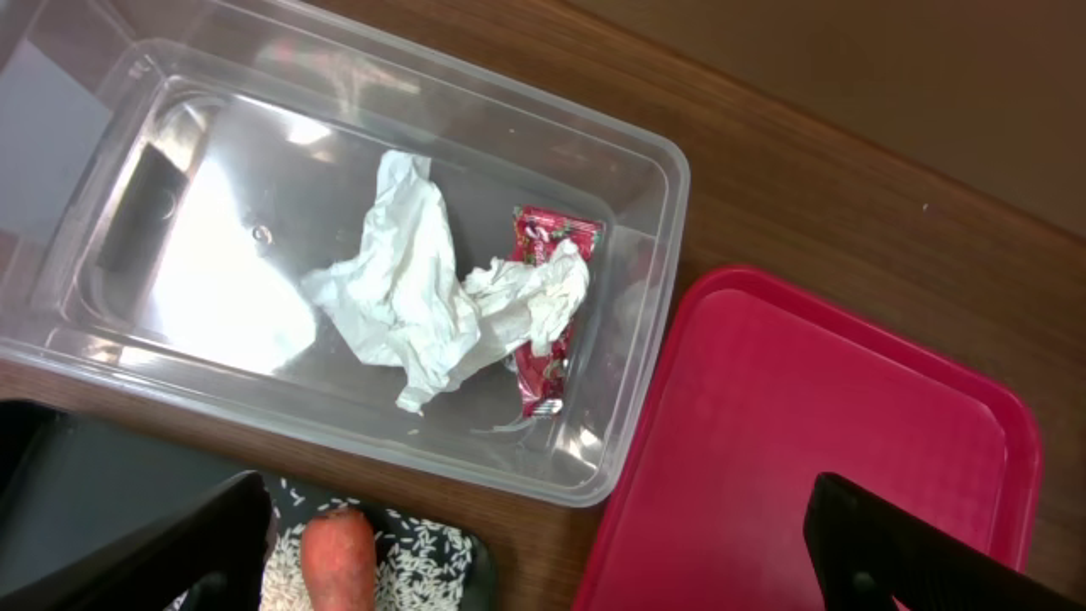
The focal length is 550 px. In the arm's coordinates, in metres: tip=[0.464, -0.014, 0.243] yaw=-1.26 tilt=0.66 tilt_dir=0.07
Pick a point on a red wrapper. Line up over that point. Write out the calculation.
Red wrapper: at (545, 228)
Where the gripper would land: (465, 433)
Offset right in the image ≈ 0.045 m
Offset up in the image ≈ 0.127 m
Image right, in the arm's axes = (cos(yaw), sin(yaw)) = (cos(-1.26), sin(-1.26)) = (0.306, -0.952)
Image up, in the arm's axes = (-sin(yaw), cos(yaw)) = (0.952, 0.306)
Move = offset right × image right + offset up × image up = 0.045 × (0.306, -0.952) + 0.127 × (0.952, 0.306) = (0.135, -0.004) m
Target = tip + move = (0.464, -0.014) + (0.135, -0.004) = (0.599, -0.018) m
Distance to move = √(0.135² + (-0.004)²) = 0.135 m
Lined up before moving (within 0.02 m)? 0.135 ≥ 0.02, so no
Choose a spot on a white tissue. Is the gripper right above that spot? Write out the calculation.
White tissue: at (419, 323)
Where the gripper would land: (465, 433)
Offset right in the image ≈ -0.029 m
Offset up in the image ≈ 0.062 m
Image right, in the arm's axes = (cos(yaw), sin(yaw)) = (cos(-1.26), sin(-1.26)) = (0.306, -0.952)
Image up, in the arm's axes = (-sin(yaw), cos(yaw)) = (0.952, 0.306)
Move = offset right × image right + offset up × image up = -0.029 × (0.306, -0.952) + 0.062 × (0.952, 0.306) = (0.050, 0.047) m
Target = tip + move = (0.464, -0.014) + (0.050, 0.047) = (0.514, 0.033) m
Distance to move = √(0.050² + 0.047²) = 0.069 m
Lined up (within 0.02 m)? 0.069 ≥ 0.02, so no
